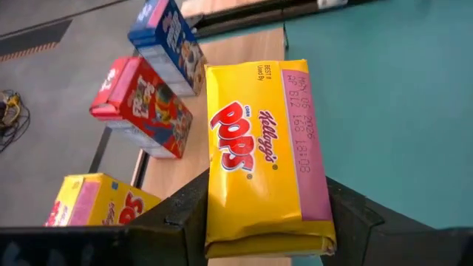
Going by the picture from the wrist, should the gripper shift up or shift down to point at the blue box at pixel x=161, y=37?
up
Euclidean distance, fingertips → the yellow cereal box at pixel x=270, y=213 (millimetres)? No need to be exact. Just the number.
37
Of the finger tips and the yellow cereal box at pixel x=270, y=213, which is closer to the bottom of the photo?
the yellow cereal box at pixel x=270, y=213
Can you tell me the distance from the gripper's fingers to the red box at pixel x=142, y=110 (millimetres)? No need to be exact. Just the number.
191
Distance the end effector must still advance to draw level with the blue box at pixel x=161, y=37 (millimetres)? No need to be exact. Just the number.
213
